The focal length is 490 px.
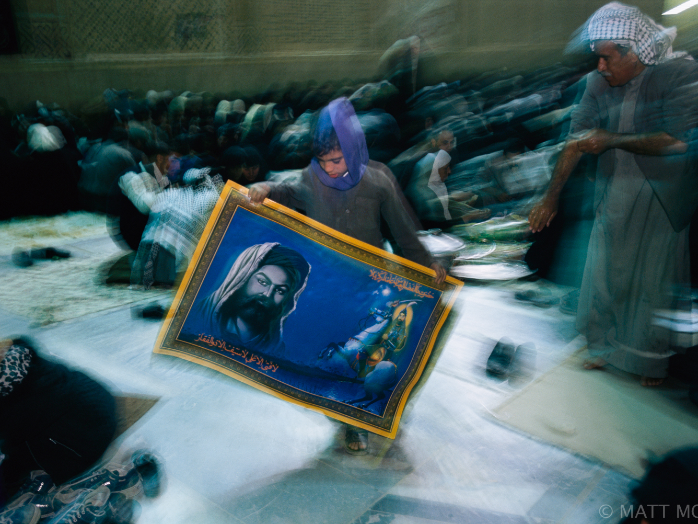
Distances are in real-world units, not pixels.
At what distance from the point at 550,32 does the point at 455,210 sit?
1.16 metres

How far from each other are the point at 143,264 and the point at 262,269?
2250 mm

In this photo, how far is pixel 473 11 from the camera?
2.59 meters

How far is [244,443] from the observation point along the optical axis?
6.65ft

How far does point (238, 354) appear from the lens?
1.85m

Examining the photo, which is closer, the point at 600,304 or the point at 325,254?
the point at 325,254

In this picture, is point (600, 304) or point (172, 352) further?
point (600, 304)

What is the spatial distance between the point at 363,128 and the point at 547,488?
1.94 m

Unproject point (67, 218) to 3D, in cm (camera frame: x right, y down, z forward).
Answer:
(-304, -47, 533)

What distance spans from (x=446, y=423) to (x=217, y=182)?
201cm

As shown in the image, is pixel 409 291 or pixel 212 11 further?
pixel 212 11

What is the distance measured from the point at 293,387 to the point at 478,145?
2.25 m

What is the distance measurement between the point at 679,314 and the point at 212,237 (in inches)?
82.4

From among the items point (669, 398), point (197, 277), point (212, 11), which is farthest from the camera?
point (212, 11)

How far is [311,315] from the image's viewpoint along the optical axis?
1874mm

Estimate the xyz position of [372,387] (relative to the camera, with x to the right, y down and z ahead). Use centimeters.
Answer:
(9, 49, 191)

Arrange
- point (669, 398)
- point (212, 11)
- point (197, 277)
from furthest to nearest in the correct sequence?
point (212, 11) → point (669, 398) → point (197, 277)

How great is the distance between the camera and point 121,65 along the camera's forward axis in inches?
127

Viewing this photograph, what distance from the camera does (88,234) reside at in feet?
17.3

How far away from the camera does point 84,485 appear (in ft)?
5.36

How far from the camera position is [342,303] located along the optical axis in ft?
6.14

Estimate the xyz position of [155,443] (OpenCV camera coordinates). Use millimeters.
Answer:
(-790, 741, 2019)

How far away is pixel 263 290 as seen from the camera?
1.85 m
